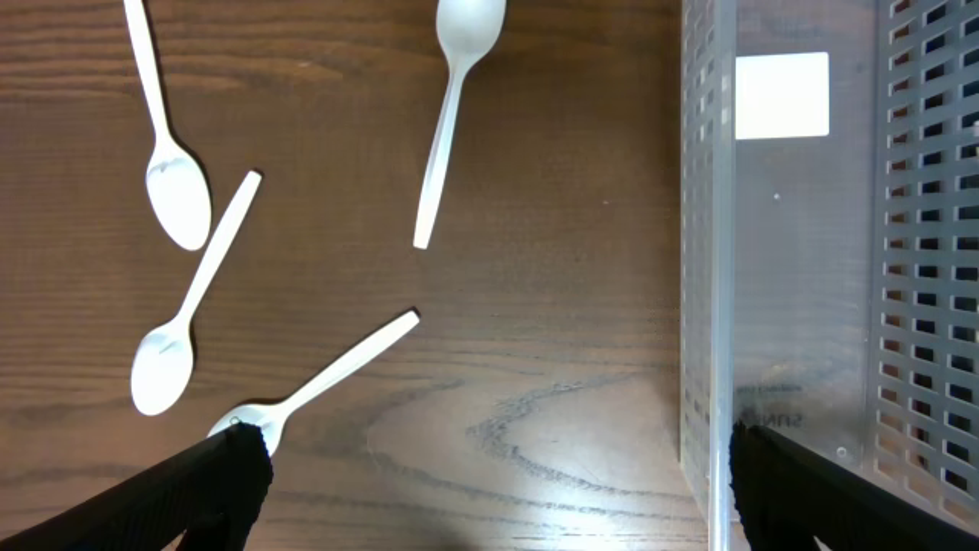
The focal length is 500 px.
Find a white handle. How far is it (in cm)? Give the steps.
Location: (236, 211)
Edges: (182, 319), (254, 174)
Size in pixels = sqrt((254 - 182)^2 + (319 - 174)^2) = 162 px
True size: about 10.1 cm
Distance = focal length * true size / size in pixels = 500 * 10.1 / 162 = 31.2 cm
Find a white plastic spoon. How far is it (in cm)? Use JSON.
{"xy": [286, 406], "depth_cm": 30.3}
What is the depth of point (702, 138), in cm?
23.2
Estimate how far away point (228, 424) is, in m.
0.306
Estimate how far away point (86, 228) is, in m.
0.308
